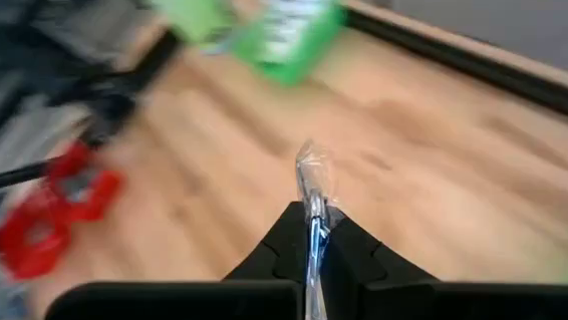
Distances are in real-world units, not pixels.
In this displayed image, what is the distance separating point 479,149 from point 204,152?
0.390m

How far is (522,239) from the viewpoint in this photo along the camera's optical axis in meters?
0.312

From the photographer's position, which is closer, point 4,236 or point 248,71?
point 248,71

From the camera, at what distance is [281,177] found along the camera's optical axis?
45.5cm

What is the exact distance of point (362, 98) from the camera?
44.5 cm

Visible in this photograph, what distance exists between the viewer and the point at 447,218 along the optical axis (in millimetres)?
347

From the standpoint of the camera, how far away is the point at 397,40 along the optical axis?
44.6 centimetres

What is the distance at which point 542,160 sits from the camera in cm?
32.8

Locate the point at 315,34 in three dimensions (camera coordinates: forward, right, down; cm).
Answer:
(47.1, 4.6, -18.2)

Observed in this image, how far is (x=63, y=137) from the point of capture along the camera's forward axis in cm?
74.6

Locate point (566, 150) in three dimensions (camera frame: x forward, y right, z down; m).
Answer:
(0.323, 0.280, -0.009)

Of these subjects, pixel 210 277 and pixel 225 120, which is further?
pixel 225 120

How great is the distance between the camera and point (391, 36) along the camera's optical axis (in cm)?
45.0

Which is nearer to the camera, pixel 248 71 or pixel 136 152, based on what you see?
pixel 248 71

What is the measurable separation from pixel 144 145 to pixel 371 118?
423mm

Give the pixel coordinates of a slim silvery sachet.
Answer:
(310, 183)

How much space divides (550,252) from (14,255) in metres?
0.811

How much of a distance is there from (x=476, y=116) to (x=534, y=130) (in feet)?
0.184
